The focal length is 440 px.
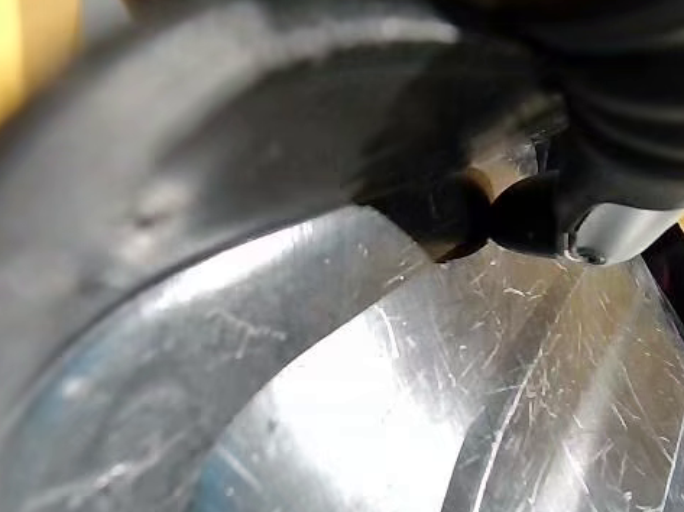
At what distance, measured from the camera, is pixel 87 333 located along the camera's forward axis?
58mm

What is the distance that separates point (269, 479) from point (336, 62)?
66 millimetres

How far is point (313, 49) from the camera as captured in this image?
2.03 inches

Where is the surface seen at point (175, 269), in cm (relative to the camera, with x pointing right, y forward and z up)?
(-2.4, 6.5, -0.2)

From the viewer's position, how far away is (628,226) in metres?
0.07

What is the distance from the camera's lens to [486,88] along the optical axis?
0.06m

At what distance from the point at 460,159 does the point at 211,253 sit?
5.0 centimetres

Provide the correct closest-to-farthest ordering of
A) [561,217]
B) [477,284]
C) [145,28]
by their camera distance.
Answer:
[145,28] < [561,217] < [477,284]

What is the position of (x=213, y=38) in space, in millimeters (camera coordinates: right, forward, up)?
(-15, 50, 25)

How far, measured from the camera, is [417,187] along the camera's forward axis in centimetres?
8.7

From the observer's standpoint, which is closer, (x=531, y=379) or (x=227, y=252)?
(x=227, y=252)

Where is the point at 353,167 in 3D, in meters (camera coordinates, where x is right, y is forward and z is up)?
(0.002, 0.074, 0.015)

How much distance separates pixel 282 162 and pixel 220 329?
0.03 meters

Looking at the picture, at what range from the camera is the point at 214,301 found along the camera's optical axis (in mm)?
68

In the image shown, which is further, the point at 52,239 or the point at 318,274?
the point at 318,274

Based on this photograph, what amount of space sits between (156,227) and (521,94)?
0.06 meters

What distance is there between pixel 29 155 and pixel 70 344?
2.4 cm

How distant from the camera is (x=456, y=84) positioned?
62 mm

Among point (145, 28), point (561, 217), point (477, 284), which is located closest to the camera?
point (145, 28)

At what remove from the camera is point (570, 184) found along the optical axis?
6.6 centimetres

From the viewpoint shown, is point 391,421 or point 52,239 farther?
point 391,421

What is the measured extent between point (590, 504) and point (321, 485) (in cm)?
7.6

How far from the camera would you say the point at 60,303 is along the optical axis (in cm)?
5.5
